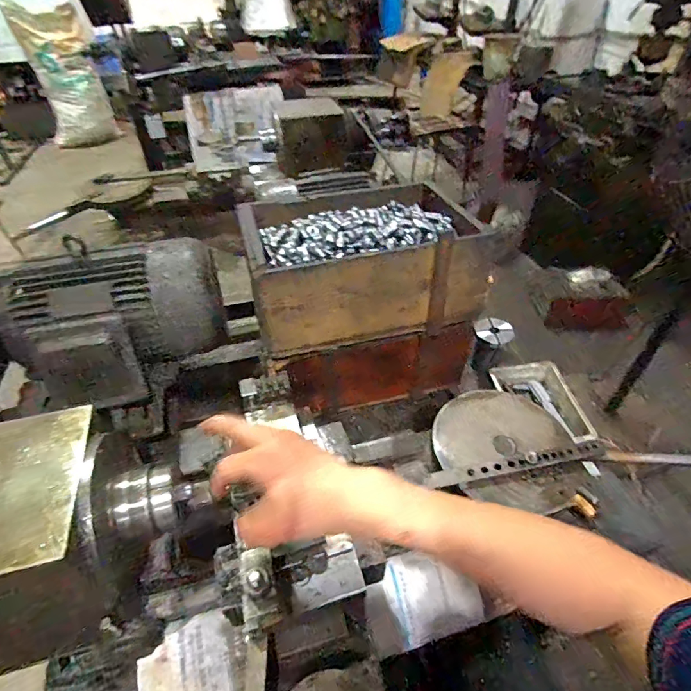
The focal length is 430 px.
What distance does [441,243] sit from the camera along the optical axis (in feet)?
1.985

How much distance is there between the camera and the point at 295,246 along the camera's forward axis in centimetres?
62.8

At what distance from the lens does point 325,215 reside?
28.68 inches

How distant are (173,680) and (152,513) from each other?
0.249 m

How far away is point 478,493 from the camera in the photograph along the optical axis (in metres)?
0.523

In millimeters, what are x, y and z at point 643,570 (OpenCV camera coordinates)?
(210, 158, 302)

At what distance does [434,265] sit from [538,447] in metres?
0.287

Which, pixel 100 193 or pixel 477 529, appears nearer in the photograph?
pixel 477 529

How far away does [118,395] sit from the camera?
2.104 ft

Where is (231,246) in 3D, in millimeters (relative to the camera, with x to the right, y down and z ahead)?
(-320, -278, 1205)

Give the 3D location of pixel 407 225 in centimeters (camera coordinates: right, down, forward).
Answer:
(9.7, -18.7, 66.8)

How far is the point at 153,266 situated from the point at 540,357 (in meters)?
1.811

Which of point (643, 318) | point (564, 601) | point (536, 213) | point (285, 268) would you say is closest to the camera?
point (564, 601)

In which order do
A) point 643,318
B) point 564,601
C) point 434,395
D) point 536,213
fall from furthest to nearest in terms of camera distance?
1. point 536,213
2. point 643,318
3. point 434,395
4. point 564,601

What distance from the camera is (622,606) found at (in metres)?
0.285

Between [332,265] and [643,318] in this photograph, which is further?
[643,318]

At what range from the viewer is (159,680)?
1.635 ft

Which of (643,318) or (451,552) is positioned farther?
(643,318)

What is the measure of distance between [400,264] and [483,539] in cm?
39.9

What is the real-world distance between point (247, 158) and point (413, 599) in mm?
1132

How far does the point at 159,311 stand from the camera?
64.5 centimetres

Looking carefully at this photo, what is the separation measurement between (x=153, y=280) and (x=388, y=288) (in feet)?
1.150

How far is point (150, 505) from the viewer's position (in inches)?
16.17
